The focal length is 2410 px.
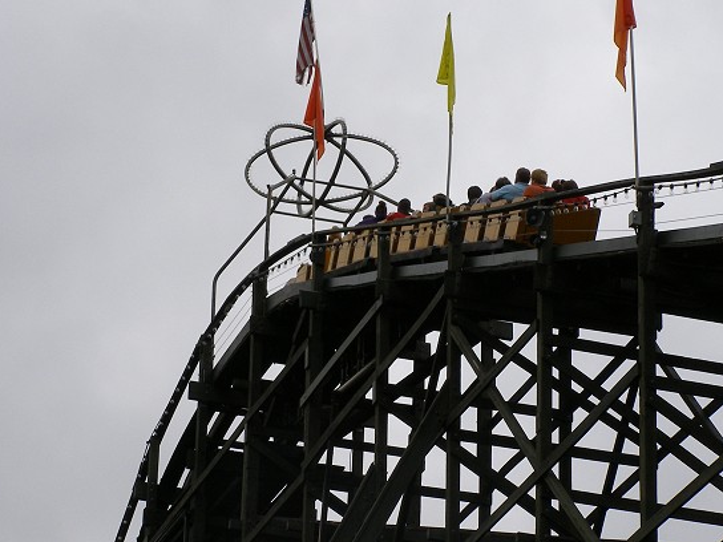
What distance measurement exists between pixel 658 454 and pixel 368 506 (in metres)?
5.28

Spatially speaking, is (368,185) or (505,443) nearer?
(505,443)

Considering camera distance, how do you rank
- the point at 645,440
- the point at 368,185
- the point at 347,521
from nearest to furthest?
the point at 645,440, the point at 347,521, the point at 368,185

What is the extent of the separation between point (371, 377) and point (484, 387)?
2.87m

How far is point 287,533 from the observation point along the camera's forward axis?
35.2 meters

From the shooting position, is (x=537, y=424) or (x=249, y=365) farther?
(x=249, y=365)

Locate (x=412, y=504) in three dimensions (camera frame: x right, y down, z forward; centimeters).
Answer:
(76, 347, 3577)

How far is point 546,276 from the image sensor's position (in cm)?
2900

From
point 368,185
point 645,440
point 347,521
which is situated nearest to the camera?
point 645,440

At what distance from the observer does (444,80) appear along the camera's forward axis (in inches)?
1340

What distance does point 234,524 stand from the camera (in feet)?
120

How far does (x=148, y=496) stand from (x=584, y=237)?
1352cm

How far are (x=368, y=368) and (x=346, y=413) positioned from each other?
0.70 m

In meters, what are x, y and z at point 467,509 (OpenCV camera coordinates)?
(1.42, 3.21, 32.33)

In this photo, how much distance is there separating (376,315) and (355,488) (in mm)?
3883

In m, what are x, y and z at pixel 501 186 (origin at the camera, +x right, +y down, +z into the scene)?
(1.83, -1.10, 31.44)

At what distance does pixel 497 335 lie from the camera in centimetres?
3388

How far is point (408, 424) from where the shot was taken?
32.6 metres

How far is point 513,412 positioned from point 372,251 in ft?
13.6

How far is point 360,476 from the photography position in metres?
35.2

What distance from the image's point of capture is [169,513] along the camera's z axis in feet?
128

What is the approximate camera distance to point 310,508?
111 ft

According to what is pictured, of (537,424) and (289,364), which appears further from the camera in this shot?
(289,364)
